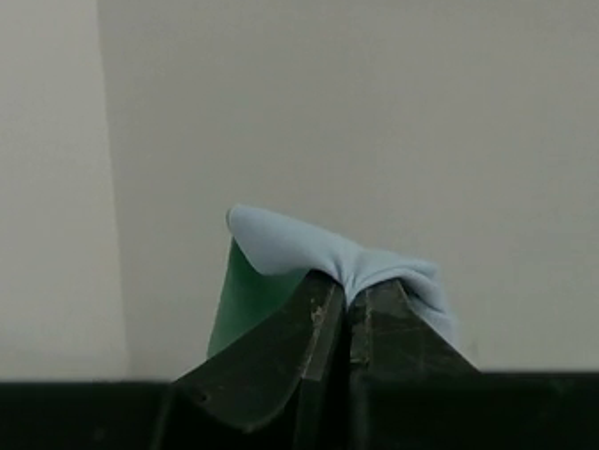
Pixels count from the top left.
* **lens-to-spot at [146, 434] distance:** 3.8 centimetres
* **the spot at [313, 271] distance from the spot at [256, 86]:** 45.5 centimetres
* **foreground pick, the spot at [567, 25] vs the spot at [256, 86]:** the spot at [567, 25]
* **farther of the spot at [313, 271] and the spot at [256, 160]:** the spot at [256, 160]
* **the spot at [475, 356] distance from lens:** 68.2 centimetres
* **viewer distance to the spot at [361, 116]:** 56.8 centimetres
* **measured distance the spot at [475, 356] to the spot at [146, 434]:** 68.0 centimetres
